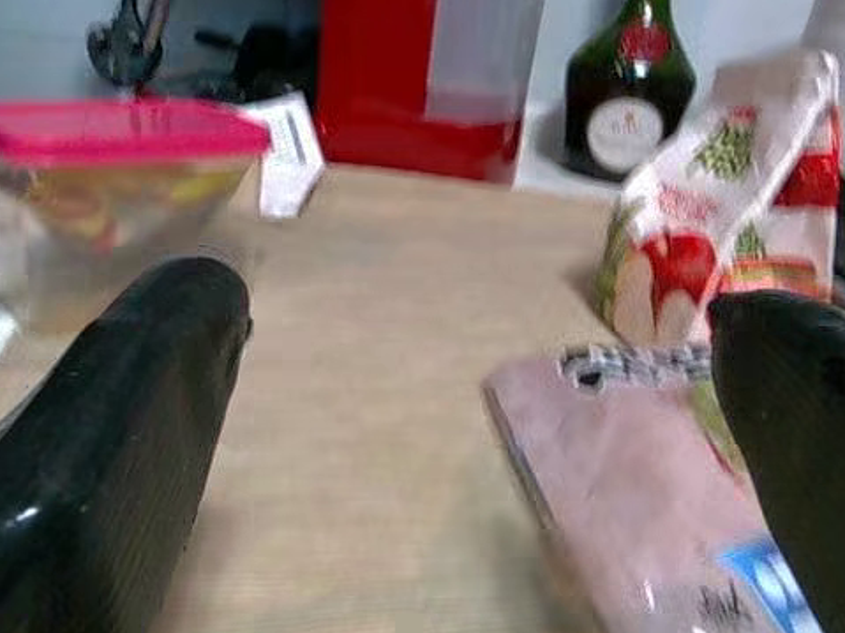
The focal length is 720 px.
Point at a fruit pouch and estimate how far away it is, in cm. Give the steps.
Position in the image: (731, 207)
Endpoints: (621, 194), (836, 201)
Span in pixels = √((836 − 621)² + (201 − 194)²) = 215 px
Physical span ≈ 8.0 cm
Distance from the camera = focal length × physical span ÷ span in pixels = 720 × 8.0 ÷ 215 = 26.8 cm
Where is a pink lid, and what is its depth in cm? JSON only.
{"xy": [44, 133], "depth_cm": 22.0}
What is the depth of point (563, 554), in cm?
16.6
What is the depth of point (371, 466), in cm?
19.4
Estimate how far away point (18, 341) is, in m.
0.231
